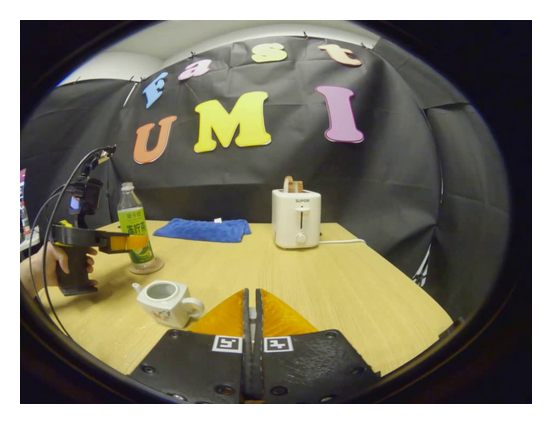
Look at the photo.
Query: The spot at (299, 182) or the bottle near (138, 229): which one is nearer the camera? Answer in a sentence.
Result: Of the bottle near (138, 229) and the spot at (299, 182), the one nearer the lens is the bottle near (138, 229).
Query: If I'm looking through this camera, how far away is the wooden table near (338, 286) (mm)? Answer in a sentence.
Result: Seen from the camera, the wooden table near (338, 286) lies at a depth of 264 mm.
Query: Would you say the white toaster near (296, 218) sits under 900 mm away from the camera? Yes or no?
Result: yes
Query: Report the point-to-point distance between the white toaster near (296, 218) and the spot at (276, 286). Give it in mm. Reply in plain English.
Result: Straight-line distance, the white toaster near (296, 218) to the spot at (276, 286): 212 mm.
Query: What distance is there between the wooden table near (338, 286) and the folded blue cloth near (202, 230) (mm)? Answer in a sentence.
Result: The vector from the wooden table near (338, 286) to the folded blue cloth near (202, 230) has a length of 491 mm.
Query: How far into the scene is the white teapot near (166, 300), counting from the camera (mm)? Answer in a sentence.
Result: Seen from the camera, the white teapot near (166, 300) lies at a depth of 137 mm.
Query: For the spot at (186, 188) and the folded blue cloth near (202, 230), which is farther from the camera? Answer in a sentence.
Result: Ranking the spot at (186, 188) and the folded blue cloth near (202, 230) by depth, the farther comes out as the spot at (186, 188).
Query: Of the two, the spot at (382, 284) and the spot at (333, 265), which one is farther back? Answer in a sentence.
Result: Between the spot at (382, 284) and the spot at (333, 265), the one lying at greater depth is the spot at (333, 265).
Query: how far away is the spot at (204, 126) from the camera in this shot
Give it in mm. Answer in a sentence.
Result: From the look of it, the spot at (204, 126) is 649 mm from the camera.
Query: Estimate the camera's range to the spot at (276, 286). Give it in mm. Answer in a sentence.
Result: The spot at (276, 286) appears at a camera distance of 277 mm.
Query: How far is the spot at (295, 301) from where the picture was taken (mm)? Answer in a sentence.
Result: From the viewpoint of this photo, the spot at (295, 301) is 233 mm away.
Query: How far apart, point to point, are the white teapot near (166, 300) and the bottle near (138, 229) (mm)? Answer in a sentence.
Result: The Euclidean distance from the white teapot near (166, 300) to the bottle near (138, 229) measures 186 mm.
